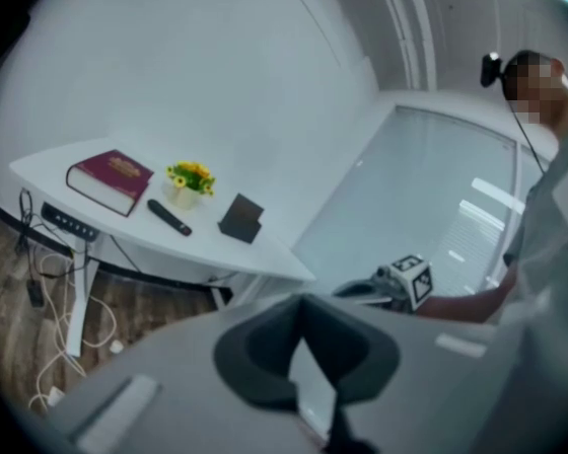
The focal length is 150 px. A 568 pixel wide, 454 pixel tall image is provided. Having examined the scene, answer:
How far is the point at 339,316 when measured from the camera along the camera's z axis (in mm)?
70

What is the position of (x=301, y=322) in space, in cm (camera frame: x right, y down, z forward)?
(1.2, 6.9, 10.0)

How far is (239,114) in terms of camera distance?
28.48 inches

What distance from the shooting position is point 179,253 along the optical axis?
334 millimetres

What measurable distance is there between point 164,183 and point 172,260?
0.55 m

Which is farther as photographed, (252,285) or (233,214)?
(252,285)

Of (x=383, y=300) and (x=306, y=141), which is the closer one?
(x=383, y=300)

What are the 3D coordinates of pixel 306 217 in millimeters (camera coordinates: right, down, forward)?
(169, -71, 1123)

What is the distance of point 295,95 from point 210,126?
1.894ft

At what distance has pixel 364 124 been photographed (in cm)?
108.9

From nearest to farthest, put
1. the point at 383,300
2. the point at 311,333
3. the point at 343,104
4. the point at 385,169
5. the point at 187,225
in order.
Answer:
the point at 311,333 → the point at 383,300 → the point at 187,225 → the point at 385,169 → the point at 343,104

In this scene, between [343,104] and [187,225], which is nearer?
[187,225]

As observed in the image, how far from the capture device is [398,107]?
3.073ft

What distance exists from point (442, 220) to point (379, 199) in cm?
39.4

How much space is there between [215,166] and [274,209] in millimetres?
529

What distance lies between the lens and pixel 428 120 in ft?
2.42

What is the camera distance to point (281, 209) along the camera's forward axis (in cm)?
121.5

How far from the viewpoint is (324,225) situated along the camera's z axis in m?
1.03

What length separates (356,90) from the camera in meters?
0.98

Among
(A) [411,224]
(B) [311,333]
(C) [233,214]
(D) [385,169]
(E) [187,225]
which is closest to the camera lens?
(B) [311,333]

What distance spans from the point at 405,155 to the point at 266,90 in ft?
3.30

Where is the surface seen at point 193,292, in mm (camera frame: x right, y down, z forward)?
(-746, 535, 1127)

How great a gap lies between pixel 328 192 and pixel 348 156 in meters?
0.35
